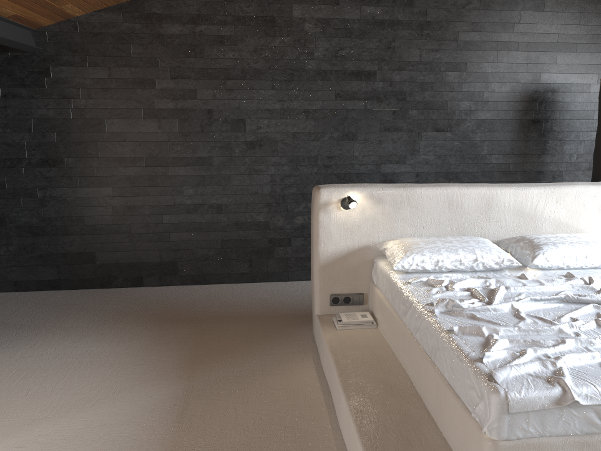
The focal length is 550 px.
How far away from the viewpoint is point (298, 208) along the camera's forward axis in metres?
5.27

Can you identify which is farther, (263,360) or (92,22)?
(92,22)

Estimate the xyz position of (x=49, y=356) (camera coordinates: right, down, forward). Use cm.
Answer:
(-169, 88, 377)

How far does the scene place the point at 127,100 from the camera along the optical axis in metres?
4.88

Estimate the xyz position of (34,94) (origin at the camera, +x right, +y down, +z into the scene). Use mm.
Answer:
(-2283, -1123, 4779)

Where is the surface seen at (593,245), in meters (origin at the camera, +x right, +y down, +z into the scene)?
(1.93, 0.13, 3.62)

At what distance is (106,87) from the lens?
4837 millimetres

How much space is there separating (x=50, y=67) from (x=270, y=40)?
1.90m

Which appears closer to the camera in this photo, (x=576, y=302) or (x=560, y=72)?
(x=576, y=302)

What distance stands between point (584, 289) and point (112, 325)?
10.9 ft

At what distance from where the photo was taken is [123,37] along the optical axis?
15.7 feet

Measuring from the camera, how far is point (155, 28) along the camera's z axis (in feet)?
15.7

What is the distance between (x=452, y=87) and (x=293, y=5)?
1.66m

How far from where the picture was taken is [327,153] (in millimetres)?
5196

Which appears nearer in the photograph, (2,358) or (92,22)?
(2,358)

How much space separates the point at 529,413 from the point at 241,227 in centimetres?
356

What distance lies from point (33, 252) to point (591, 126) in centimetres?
547

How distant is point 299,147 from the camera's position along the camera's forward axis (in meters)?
5.15

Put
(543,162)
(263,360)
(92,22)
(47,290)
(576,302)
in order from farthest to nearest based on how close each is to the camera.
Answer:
(543,162) > (47,290) > (92,22) > (263,360) > (576,302)

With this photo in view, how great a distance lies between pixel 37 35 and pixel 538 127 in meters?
4.66

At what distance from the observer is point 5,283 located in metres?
5.07

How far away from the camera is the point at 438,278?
335 cm

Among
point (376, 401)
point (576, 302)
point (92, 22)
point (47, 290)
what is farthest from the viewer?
point (47, 290)
